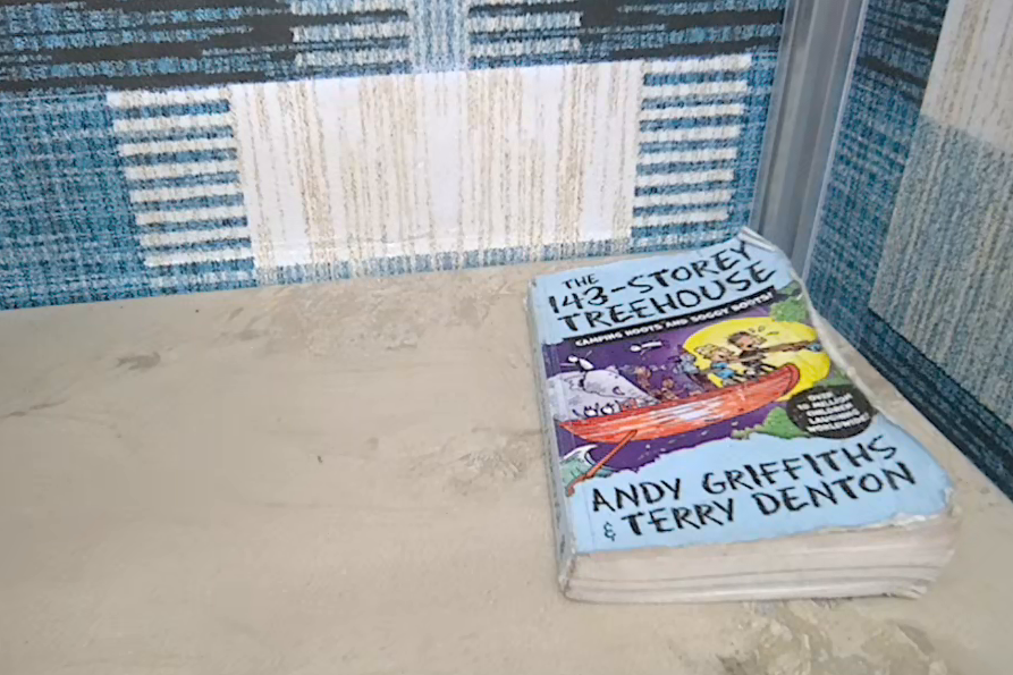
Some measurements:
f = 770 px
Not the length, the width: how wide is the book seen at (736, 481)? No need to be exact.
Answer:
0.13 metres.
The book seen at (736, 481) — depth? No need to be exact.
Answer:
0.28 metres.
